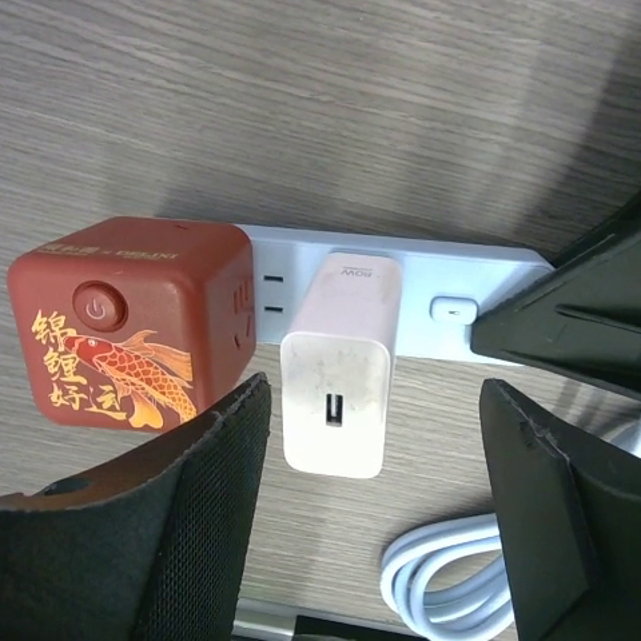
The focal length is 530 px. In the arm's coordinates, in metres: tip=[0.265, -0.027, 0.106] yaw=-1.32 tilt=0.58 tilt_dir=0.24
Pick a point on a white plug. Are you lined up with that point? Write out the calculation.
White plug: pixel (338, 347)
Going straight down, the gripper lands at: (379, 387)
Gap right in the picture ~ -0.011 m
Gap up in the picture ~ 0.012 m
Picture right, in the arm's axes = (cos(yaw), sin(yaw)) = (cos(-1.32), sin(-1.32)) = (0.248, -0.969)
Picture up, in the arm's axes = (-sin(yaw), cos(yaw)) = (0.969, 0.248)
Move = gap right * picture right + gap up * picture up = -0.011 * (0.248, -0.969) + 0.012 * (0.969, 0.248) = (0.009, 0.014) m
Target = tip + move = (0.265, -0.027) + (0.009, 0.014) = (0.274, -0.013) m
Distance to move = sqrt(0.009**2 + 0.014**2) = 0.017 m
Lined up (within 0.02 m)? 0.017 < 0.02, so yes
